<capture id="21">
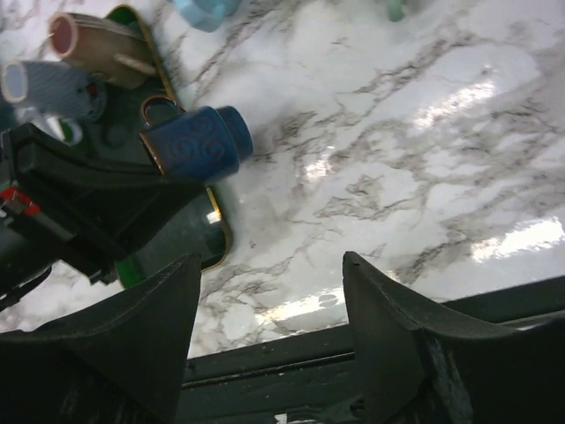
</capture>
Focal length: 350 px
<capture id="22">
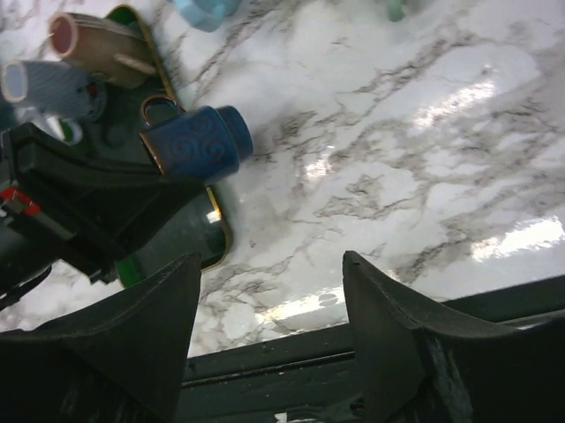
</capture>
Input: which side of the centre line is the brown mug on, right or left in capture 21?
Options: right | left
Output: left
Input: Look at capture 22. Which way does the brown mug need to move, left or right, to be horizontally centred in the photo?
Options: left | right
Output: right
